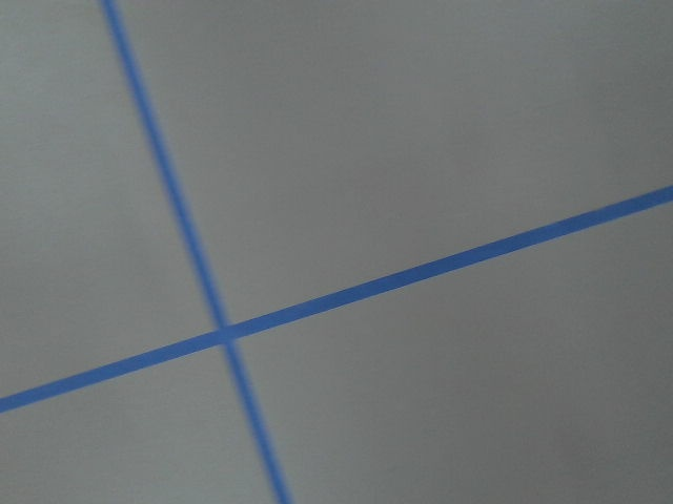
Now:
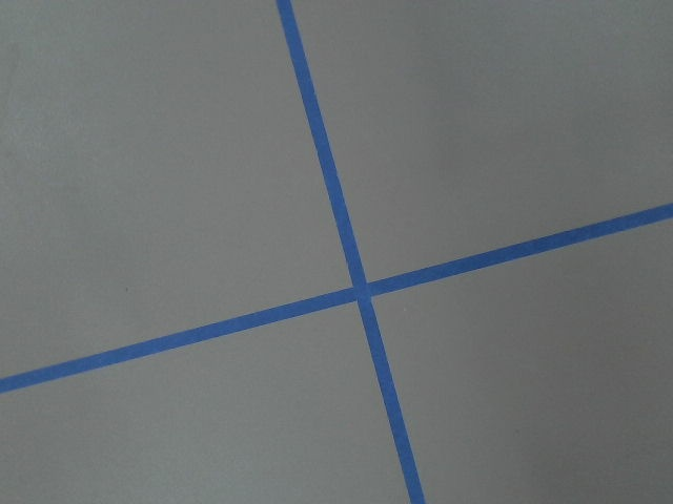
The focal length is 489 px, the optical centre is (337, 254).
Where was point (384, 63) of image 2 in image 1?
[233, 108]
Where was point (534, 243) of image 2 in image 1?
[392, 278]
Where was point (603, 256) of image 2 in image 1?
[463, 288]
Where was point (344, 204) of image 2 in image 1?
[202, 249]
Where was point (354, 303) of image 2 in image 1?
[220, 346]
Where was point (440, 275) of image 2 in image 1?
[300, 315]
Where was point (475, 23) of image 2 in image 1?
[321, 62]
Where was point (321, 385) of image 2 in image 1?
[190, 429]
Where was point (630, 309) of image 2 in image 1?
[494, 340]
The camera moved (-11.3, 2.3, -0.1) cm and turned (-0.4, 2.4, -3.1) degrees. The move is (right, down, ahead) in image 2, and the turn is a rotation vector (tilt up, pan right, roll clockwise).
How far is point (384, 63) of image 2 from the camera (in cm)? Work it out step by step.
In image 1: (233, 108)
Lens distortion: small
Without the rotation = (233, 108) rotated by (0.4, -2.4, 3.1) degrees = (219, 97)
Disparity in x = 219 - 384 = -165 px
Pixels from centre = 219 - 337 = -118 px
Depth = (focal length * move right - pixels from centre * move ahead) / disparity = (489 * (-11.3) - (-118) * (-0.1)) / (-165) = (-5525.7 - 11.8) / (-165) = -5537.5 / (-165) = 33.6 cm
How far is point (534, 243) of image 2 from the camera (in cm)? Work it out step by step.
In image 1: (392, 278)
Lens distortion: small
Without the rotation = (392, 278) rotated by (0.4, -2.4, 3.1) degrees = (370, 277)
Disparity in x = 370 - 534 = -164 px
Pixels from centre = 370 - 337 = 33 px
Depth = (focal length * move right - pixels from centre * move ahead) / disparity = (489 * (-11.3) - 33 * (-0.1)) / (-164) = (-5525.7 - (-3.3)) / (-164) = -5522.4 / (-164) = 33.7 cm
